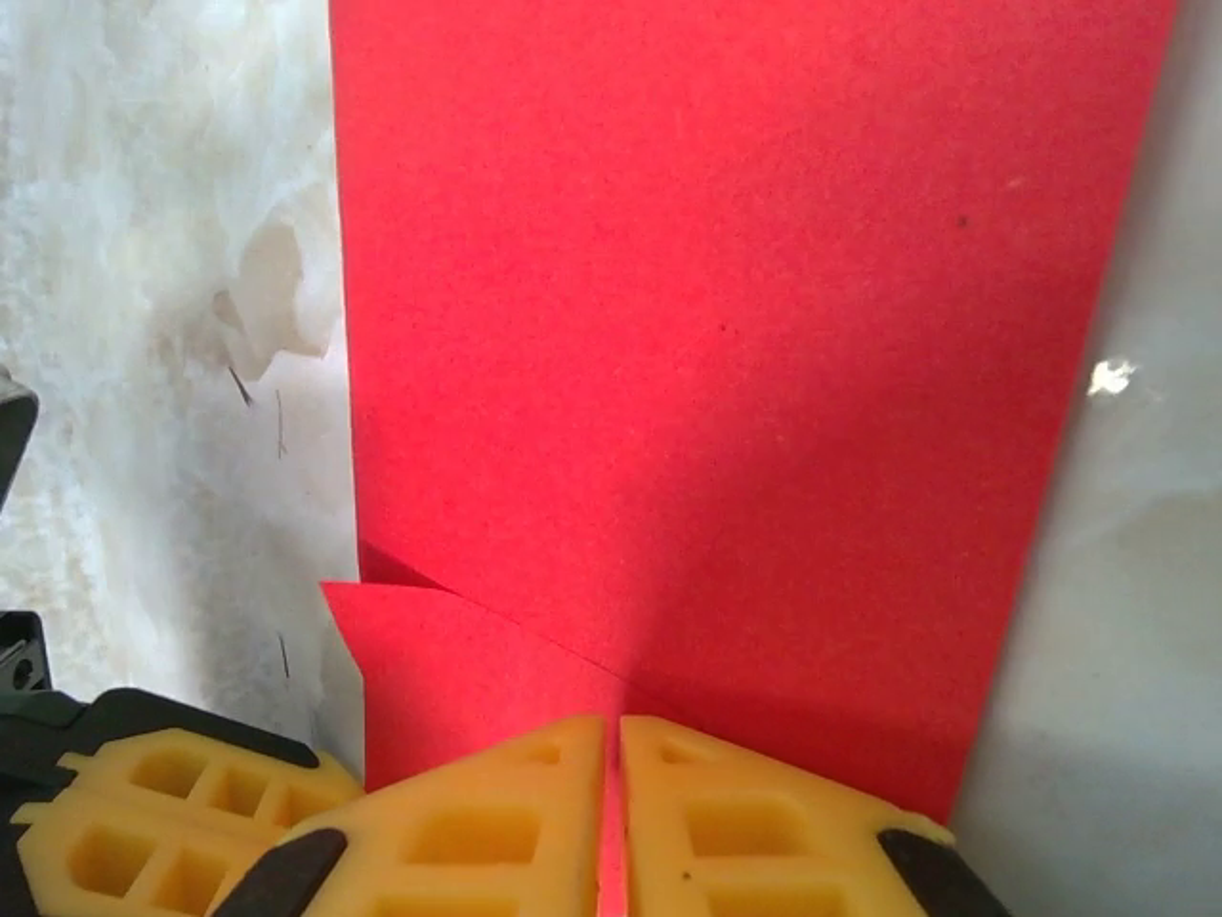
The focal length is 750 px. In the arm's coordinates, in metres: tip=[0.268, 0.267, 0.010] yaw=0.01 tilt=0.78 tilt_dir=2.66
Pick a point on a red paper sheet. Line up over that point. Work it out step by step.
Red paper sheet: pixel (722, 281)
Going straight down, the gripper lands at: (624, 745)
Error right in the image ≈ 0.015 m
Error up in the image ≈ 0.055 m
Image right, in the arm's axes = (cos(yaw), sin(yaw)) = (cos(0.01), sin(0.01)) = (1.000, 0.010)
Image up, in the arm's axes = (-sin(yaw), cos(yaw)) = (-0.010, 1.000)
Move = error right * image right + error up * image up = 0.015 * (1.000, 0.010) + 0.055 * (-0.010, 1.000) = (0.014, 0.055) m
Goal = tip + move = (0.268, 0.267) + (0.014, 0.055) = (0.282, 0.322) m
Length of the move = sqrt(0.014^2 + 0.055^2) = 0.057 m
Lined up to begin with (within 0.02 m)? 0.057 >= 0.02, so no
